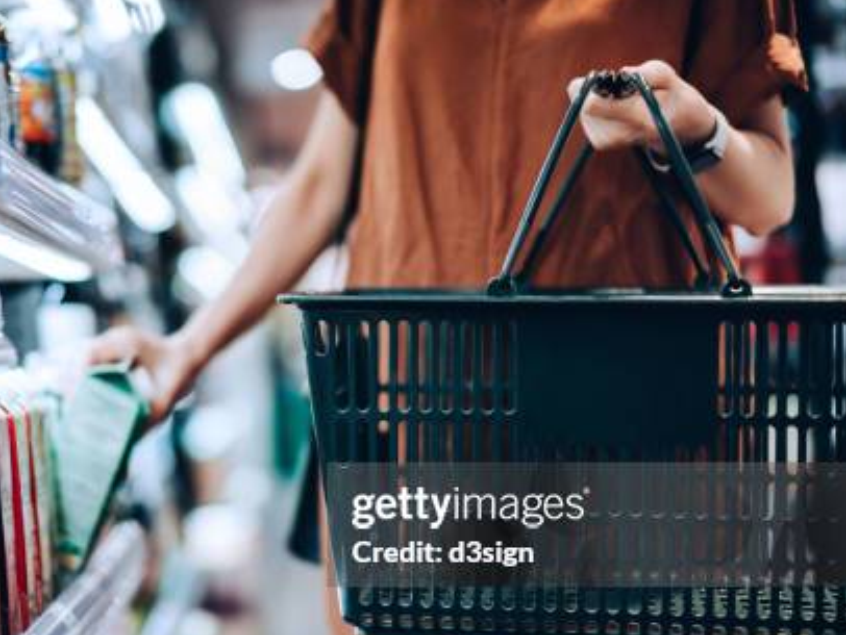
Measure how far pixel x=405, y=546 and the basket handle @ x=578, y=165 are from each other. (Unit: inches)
11.1
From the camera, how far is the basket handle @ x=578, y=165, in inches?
46.2
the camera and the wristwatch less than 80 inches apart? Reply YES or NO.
YES
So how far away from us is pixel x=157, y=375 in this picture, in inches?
56.3
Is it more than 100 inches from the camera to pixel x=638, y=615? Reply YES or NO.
NO
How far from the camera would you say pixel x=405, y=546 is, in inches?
45.7
